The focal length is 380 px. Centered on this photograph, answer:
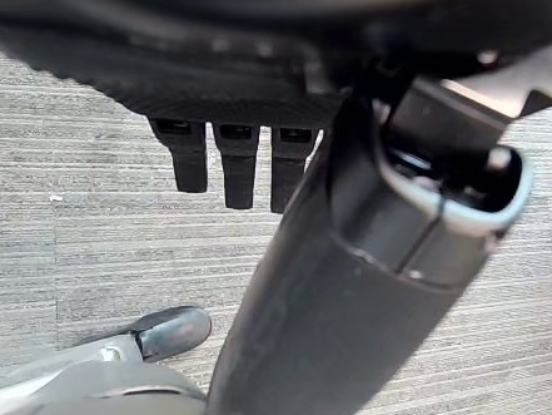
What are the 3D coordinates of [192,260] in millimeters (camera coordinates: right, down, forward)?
(-138, 87, 625)

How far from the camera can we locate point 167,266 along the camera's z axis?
61.5cm

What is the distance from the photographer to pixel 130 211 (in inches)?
24.34

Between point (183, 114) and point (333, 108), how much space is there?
4.6 centimetres

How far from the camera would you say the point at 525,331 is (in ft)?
2.438

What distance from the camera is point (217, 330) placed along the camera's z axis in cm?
61.8

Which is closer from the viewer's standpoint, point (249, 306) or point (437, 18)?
point (437, 18)

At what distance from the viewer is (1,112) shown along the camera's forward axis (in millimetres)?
602

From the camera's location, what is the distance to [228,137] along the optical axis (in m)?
0.122

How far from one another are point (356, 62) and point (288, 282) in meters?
0.036

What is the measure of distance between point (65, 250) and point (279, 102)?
617 millimetres

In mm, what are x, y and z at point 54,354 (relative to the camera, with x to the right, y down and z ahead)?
(-321, 213, 558)

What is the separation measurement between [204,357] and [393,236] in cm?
61.6

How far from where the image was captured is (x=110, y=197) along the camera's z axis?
2.020 feet

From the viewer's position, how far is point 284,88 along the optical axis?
59mm

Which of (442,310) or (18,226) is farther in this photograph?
(18,226)

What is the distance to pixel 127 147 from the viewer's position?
24.91 inches

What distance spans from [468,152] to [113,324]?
24.76 inches

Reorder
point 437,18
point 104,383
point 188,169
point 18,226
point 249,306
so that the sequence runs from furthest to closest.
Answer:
1. point 18,226
2. point 104,383
3. point 188,169
4. point 249,306
5. point 437,18

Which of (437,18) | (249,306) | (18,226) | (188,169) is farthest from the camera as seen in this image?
(18,226)

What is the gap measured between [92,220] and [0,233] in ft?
0.408

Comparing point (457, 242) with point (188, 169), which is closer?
point (457, 242)

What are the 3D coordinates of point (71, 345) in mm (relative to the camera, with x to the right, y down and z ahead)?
(-305, 207, 575)
